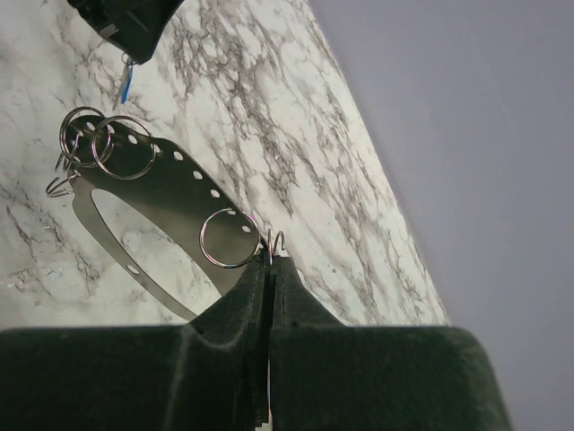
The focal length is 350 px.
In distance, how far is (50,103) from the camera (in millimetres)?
314

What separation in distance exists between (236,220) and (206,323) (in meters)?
0.066

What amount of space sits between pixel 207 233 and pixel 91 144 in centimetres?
5.8

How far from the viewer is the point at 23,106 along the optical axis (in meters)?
0.298

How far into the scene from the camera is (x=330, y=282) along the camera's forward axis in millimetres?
506

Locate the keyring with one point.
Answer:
(124, 148)

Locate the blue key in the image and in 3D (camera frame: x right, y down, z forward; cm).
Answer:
(126, 85), at (-17.4, -14.1, 37.1)

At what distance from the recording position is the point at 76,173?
14.8cm

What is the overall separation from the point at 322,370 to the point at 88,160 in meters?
0.144

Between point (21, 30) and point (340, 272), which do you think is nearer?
point (21, 30)

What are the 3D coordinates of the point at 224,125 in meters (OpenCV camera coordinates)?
(-0.085, -0.121, 0.457)

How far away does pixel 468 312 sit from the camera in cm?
71.6

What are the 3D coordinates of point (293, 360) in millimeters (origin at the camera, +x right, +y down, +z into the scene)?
(0, 13, 31)

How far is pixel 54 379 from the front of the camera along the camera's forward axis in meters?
0.030

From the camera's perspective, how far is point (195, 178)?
13.5 centimetres

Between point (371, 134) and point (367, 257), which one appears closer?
point (367, 257)

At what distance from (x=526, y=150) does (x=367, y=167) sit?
10.59 inches

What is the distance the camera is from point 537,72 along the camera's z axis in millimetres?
548

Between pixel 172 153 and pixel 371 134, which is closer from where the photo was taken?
pixel 172 153
